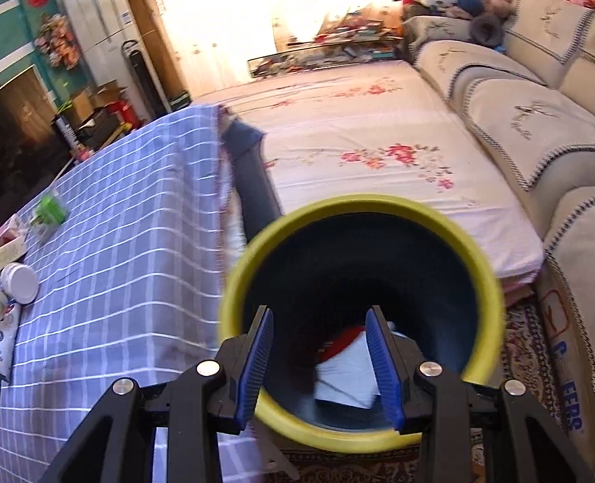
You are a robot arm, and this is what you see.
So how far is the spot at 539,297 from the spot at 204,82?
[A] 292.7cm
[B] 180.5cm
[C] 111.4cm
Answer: A
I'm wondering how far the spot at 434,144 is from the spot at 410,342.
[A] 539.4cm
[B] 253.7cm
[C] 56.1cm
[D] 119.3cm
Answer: D
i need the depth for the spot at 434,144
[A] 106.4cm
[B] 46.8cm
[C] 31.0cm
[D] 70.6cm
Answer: A
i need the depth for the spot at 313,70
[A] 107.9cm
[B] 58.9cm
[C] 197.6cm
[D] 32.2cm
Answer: C
